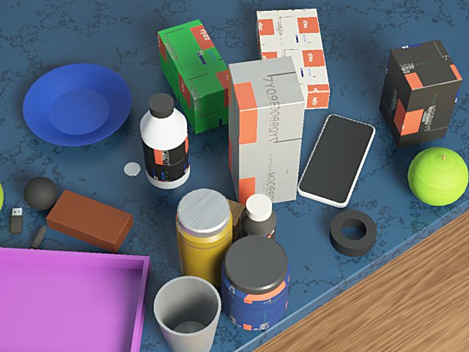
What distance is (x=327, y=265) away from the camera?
111.4 cm

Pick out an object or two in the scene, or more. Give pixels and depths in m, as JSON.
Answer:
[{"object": "plate", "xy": [77, 104], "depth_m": 1.261}, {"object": "jar", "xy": [204, 234], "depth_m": 0.991}]

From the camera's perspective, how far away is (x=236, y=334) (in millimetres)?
1059

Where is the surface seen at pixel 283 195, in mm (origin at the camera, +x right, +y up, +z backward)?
(62, -25, -1157)

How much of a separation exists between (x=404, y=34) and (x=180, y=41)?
0.35 m

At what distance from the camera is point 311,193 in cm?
116.7

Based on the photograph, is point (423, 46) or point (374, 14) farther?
point (374, 14)

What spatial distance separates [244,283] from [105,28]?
21.20 inches

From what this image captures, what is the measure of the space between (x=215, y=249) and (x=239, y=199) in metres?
0.14

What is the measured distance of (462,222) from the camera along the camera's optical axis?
204.7 cm

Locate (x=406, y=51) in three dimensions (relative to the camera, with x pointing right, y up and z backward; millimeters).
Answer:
(221, 160, -1162)

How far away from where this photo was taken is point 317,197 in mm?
1165

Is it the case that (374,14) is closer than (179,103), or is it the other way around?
(179,103)

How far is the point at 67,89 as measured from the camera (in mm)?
1275

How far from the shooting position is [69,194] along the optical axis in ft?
3.76

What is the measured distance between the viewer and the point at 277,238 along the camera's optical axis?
1.14 metres

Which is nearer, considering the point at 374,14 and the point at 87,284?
the point at 87,284

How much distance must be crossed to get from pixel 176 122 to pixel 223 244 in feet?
0.57
